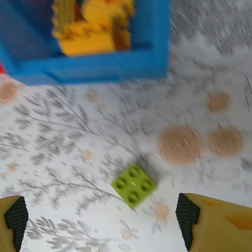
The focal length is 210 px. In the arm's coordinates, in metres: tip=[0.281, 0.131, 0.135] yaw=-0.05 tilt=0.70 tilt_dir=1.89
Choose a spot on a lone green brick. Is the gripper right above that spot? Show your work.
Lone green brick: at (134, 185)
Spot straight below the gripper: (132, 185)
Gap right in the image: about 0.002 m
Gap up in the image: about 0.001 m
Image right, in the arm's axes = (cos(yaw), sin(yaw)) = (cos(-0.05), sin(-0.05)) = (0.999, -0.050)
Image up, in the arm's axes = (-sin(yaw), cos(yaw)) = (0.050, 0.999)
Move = gap right * image right + gap up * image up = 0.002 * (0.999, -0.050) + 0.001 * (0.050, 0.999) = (0.002, 0.001) m
Target = tip + move = (0.281, 0.131) + (0.002, 0.001) = (0.283, 0.132) m
Length of the move = sqrt(0.002^2 + 0.001^2) = 0.002 m
Lined up (within 0.02 m)? 0.002 < 0.02, so yes
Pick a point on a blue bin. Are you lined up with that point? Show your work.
Blue bin: at (87, 68)
Spot straight below the gripper: (132, 185)
Gap right in the image: about -0.030 m
Gap up in the image: about 0.104 m
Image right, in the arm's axes = (cos(yaw), sin(yaw)) = (cos(-0.05), sin(-0.05)) = (0.999, -0.050)
Image up, in the arm's axes = (-sin(yaw), cos(yaw)) = (0.050, 0.999)
Move = gap right * image right + gap up * image up = -0.030 * (0.999, -0.050) + 0.104 * (0.050, 0.999) = (-0.025, 0.105) m
Target = tip + move = (0.281, 0.131) + (-0.025, 0.105) = (0.256, 0.236) m
Length of the move = sqrt((-0.025)^2 + 0.105^2) = 0.108 m
Lined up (within 0.02 m)? 0.108 >= 0.02, so no
